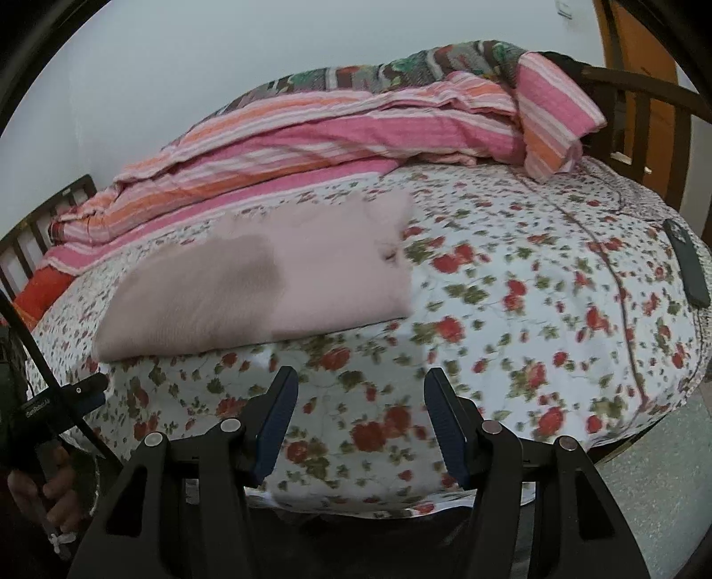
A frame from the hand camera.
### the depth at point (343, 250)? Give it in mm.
about 248 millimetres

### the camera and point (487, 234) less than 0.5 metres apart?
yes

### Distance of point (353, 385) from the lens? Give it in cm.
about 17.8 centimetres

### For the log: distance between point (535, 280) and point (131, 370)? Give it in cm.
about 38.5 centimetres

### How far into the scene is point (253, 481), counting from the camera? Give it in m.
about 0.060 metres

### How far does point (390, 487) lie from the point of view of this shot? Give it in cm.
about 14.1 centimetres

